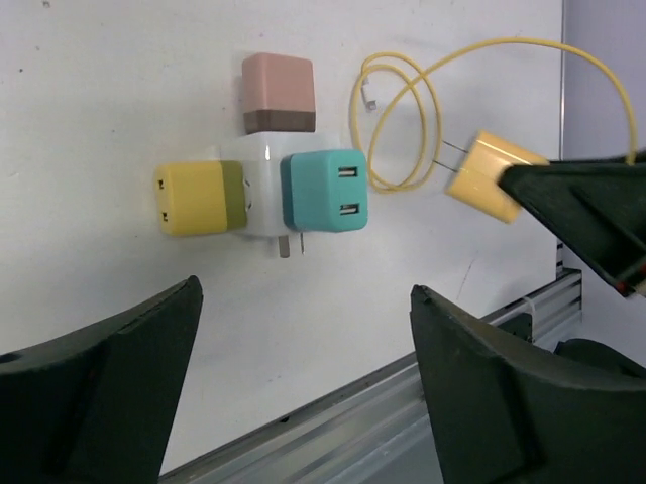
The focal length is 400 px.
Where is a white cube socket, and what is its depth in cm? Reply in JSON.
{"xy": [260, 151], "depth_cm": 21.7}
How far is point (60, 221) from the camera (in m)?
0.210
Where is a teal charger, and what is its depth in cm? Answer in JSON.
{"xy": [324, 182], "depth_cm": 18.9}
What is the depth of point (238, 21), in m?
0.260
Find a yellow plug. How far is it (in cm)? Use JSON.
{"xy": [492, 155], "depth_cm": 22.0}
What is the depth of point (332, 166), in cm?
18.7
